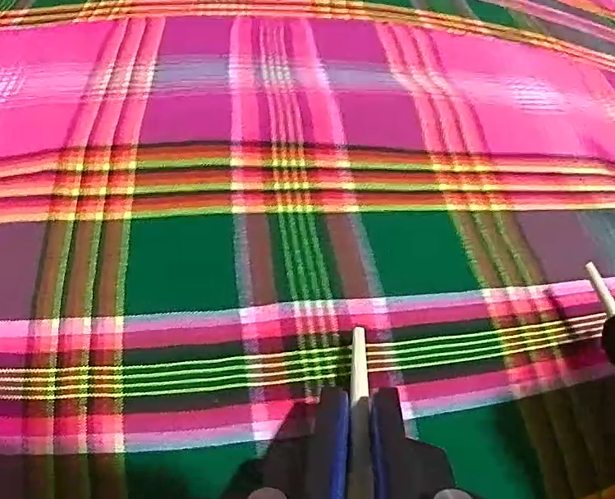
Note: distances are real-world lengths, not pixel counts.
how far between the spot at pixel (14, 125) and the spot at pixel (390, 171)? About 15.3cm.
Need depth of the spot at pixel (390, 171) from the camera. About 19.1cm.
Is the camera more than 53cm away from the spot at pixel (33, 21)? No.
